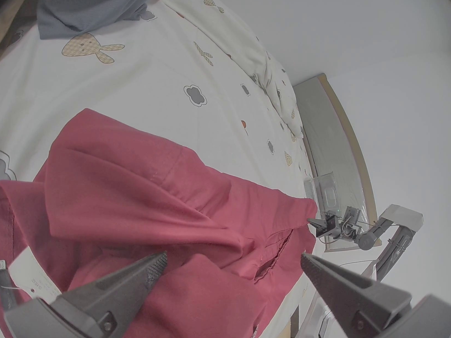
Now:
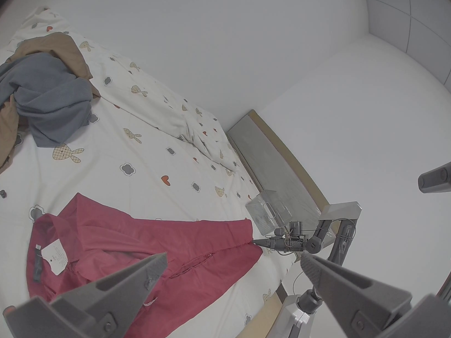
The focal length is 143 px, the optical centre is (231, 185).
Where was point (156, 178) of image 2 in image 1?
[235, 121]
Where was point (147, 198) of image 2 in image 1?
[223, 150]
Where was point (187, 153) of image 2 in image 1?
[261, 100]
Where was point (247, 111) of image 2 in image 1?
[317, 74]
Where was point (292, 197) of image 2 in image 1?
[343, 186]
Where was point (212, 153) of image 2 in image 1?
[284, 109]
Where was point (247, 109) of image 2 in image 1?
[317, 71]
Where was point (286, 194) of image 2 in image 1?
[338, 180]
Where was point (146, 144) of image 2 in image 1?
[218, 69]
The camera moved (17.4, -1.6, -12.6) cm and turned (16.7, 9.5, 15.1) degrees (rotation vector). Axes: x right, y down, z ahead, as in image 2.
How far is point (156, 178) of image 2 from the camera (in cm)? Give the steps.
Same point in image 1: (235, 121)
Lens distortion: too large to triangulate
Depth by eye ≈ 42.7 cm
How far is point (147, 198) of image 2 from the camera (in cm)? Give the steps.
Same point in image 1: (223, 150)
Lens distortion: too large to triangulate
Depth by eye ≈ 35.9 cm
